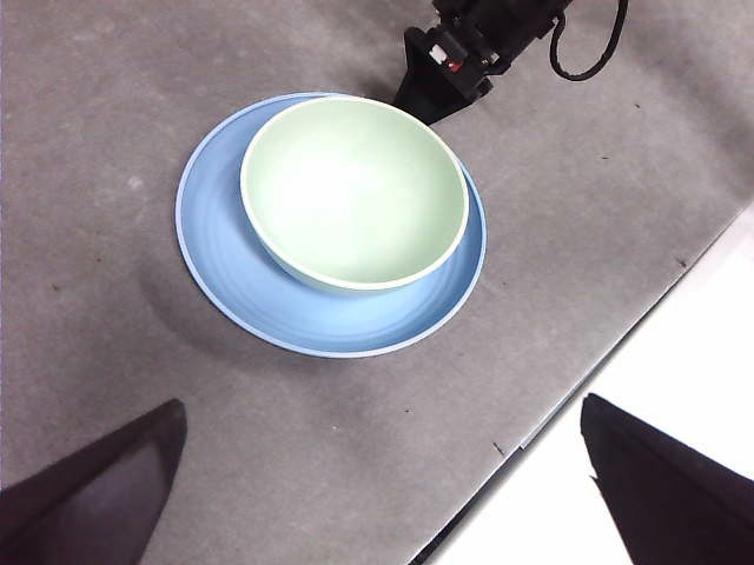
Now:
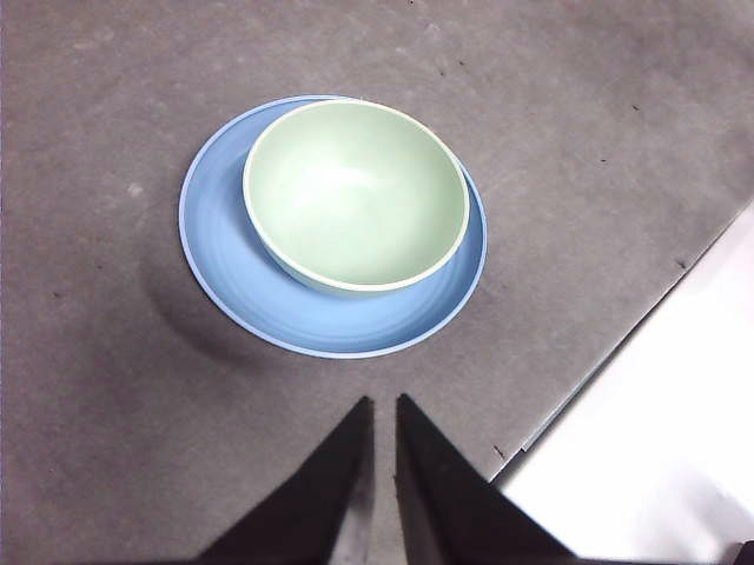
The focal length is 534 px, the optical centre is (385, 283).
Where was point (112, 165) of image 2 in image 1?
[112, 158]
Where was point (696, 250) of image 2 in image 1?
[697, 248]
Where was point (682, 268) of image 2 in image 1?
[683, 267]
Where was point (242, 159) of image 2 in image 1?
[240, 155]
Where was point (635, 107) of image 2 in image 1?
[637, 105]
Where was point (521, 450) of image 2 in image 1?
[519, 448]
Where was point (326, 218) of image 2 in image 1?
[327, 213]
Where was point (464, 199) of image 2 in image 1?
[463, 198]
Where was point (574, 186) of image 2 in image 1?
[575, 184]
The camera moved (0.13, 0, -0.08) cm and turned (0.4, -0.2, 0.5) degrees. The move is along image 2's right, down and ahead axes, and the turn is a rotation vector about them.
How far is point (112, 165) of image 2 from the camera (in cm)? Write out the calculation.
In image 1: (112, 158)
Lens distortion: small
Without the rotation = (112, 158) rotated by (-0.4, 0.2, -0.5) degrees = (114, 165)
Disparity in x = 114 − 112 = 2 px, too small to triangulate
Depth ≈ 36.4 cm
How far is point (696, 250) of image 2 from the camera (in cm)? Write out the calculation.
In image 1: (697, 248)
Lens distortion: small
Without the rotation = (697, 248) rotated by (-0.4, 0.2, -0.5) degrees = (699, 249)
Disparity in x = 699 − 696 = 3 px, too small to triangulate
Depth ≈ 42.7 cm
